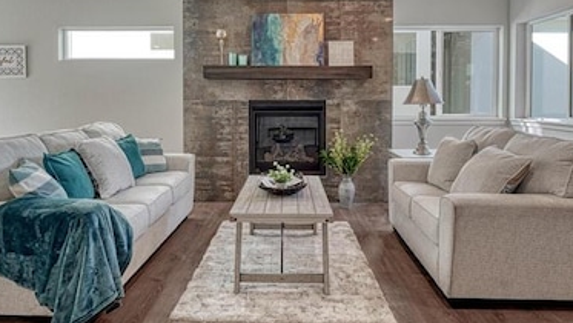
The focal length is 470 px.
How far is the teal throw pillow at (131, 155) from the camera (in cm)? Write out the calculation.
Edge pixels: (124, 136), (144, 175)
Real span ≈ 38.9 cm
Span in the image = √((144 - 124)² + (175 - 136)²) = 44 px
Distance = focal length · real span / span in the image = 470 · 38.9 / 44 = 415.5 cm
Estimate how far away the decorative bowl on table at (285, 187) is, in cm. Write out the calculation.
Edge pixels: (259, 185), (306, 186)
Real span ≈ 33.8 cm
Span in the image = √((306 - 259)² + (186 - 185)²) = 47 px
Distance = focal length · real span / span in the image = 470 · 33.8 / 47 = 338.0 cm
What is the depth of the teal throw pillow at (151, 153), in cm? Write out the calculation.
Edge pixels: (148, 137), (157, 172)
Real span ≈ 34.1 cm
Span in the image = √((157 - 148)² + (172 - 137)²) = 36 px
Distance = focal length · real span / span in the image = 470 · 34.1 / 36 = 445.2 cm
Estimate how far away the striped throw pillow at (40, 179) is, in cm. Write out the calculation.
Edge pixels: (9, 188), (64, 189)
Real span ≈ 30.8 cm
Span in the image = √((64 - 9)² + (189 - 188)²) = 55 px
Distance = focal length · real span / span in the image = 470 · 30.8 / 55 = 263.2 cm
